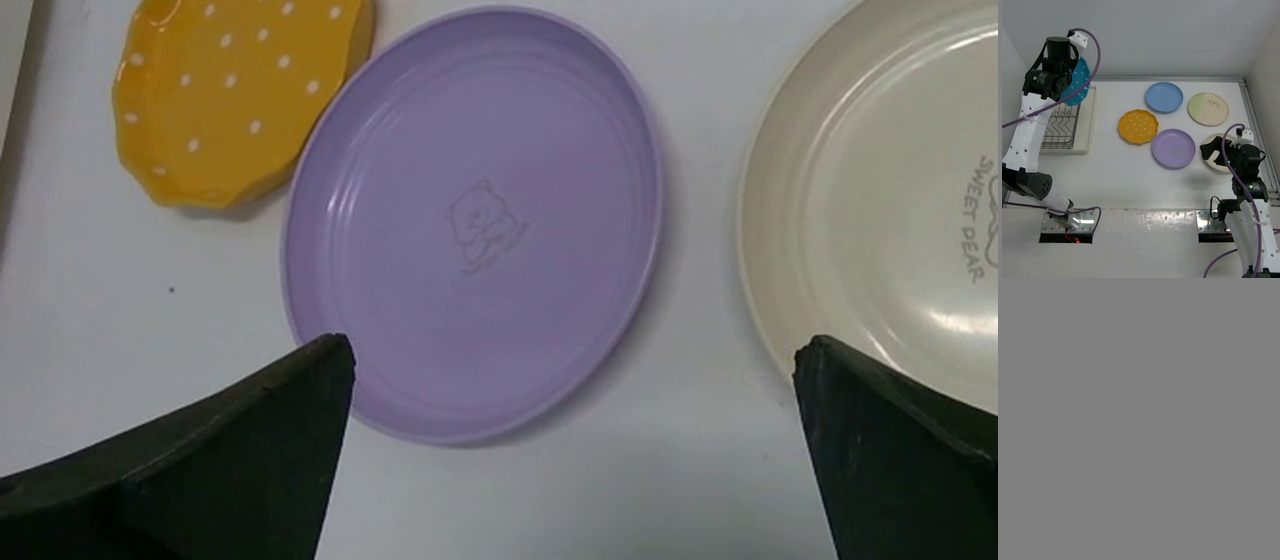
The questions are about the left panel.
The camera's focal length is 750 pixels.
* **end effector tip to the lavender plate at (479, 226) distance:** 20.3 cm.
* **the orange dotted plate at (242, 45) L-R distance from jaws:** Left: 20.0 cm.
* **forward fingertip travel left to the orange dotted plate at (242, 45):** 30.0 cm.
